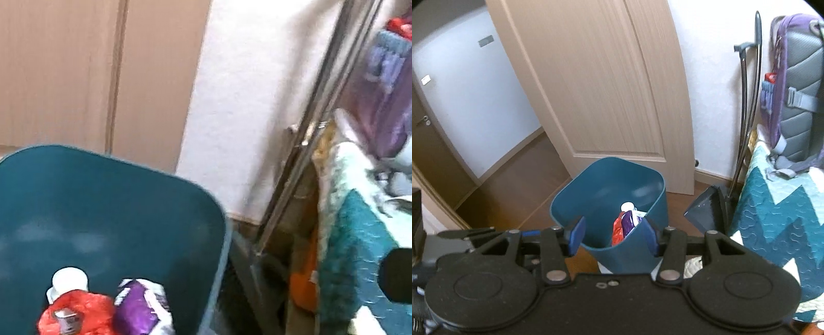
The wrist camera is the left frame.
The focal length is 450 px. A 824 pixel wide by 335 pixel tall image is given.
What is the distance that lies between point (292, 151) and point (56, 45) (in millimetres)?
434

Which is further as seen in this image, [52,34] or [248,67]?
[248,67]

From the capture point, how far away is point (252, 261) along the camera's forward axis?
836 mm

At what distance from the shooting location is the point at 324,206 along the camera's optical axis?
26.04 inches

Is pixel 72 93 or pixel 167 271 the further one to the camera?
pixel 72 93

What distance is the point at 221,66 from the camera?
0.814 meters

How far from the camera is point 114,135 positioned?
0.782 m

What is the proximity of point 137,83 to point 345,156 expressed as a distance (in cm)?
35.0

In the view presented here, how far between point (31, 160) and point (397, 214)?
18.91 inches

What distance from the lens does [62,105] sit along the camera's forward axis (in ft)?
2.423

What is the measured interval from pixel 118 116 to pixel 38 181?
32.6cm

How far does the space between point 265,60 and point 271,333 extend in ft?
1.601

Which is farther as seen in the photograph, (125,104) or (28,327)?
(125,104)

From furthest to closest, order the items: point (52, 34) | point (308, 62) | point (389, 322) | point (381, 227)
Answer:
point (308, 62)
point (52, 34)
point (381, 227)
point (389, 322)

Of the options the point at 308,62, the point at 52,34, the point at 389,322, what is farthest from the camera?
the point at 308,62

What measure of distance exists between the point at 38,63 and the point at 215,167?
16.75 inches

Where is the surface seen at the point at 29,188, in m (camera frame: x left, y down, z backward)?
(0.183, 0.018, -0.446)

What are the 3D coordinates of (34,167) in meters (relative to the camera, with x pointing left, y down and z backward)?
(0.174, -0.004, -0.439)

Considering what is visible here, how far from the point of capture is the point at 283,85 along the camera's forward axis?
0.819 meters

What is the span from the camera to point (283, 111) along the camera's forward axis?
2.791ft

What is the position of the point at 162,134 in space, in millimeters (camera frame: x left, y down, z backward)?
(76, -58, -789)

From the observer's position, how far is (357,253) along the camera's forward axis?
0.518 m

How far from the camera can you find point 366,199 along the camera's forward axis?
0.609 meters
